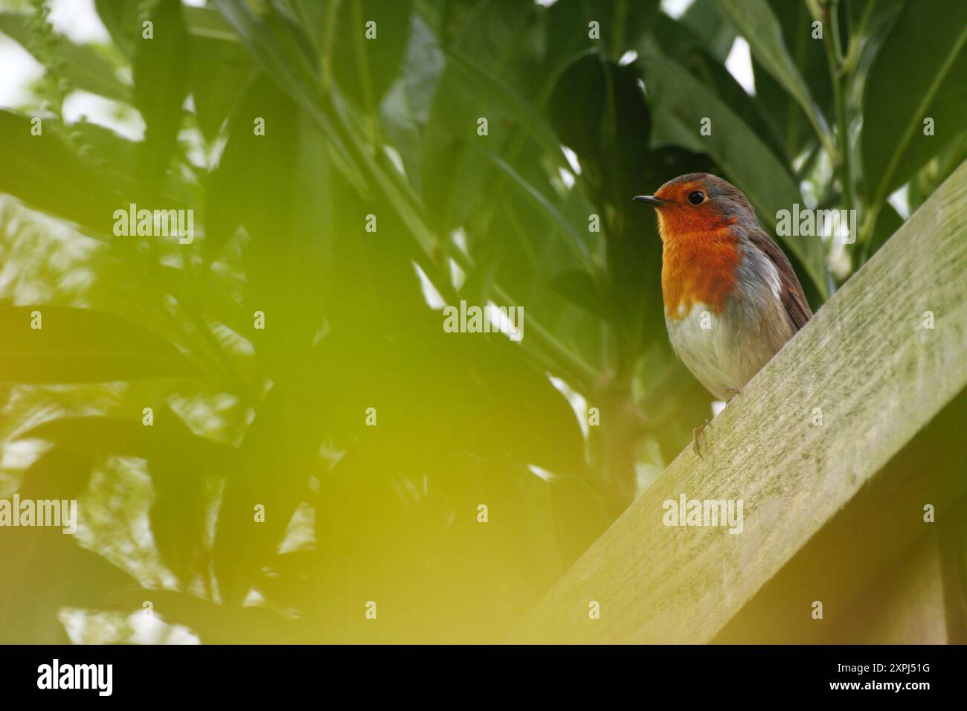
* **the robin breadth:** 0.06 m
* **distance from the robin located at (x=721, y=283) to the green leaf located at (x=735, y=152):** 0.09 m
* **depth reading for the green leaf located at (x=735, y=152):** 0.64 m
